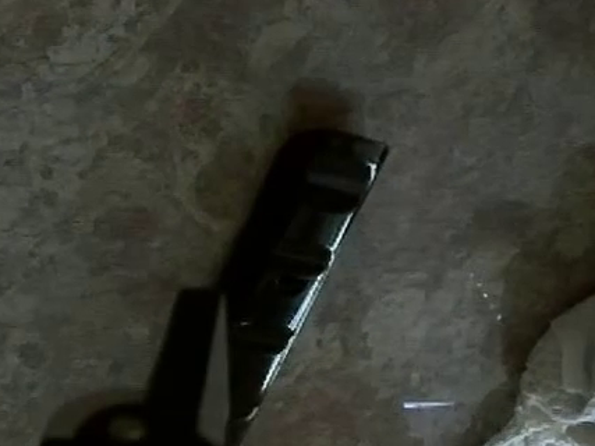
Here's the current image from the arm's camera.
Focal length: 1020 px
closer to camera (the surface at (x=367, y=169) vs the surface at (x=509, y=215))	the surface at (x=367, y=169)
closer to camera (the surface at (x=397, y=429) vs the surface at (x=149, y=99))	the surface at (x=149, y=99)
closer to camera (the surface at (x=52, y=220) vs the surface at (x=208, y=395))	the surface at (x=208, y=395)
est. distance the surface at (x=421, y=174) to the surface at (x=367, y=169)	5.4 centimeters
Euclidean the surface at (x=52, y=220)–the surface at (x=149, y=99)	7.3 centimeters
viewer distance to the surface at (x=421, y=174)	50.3 centimeters
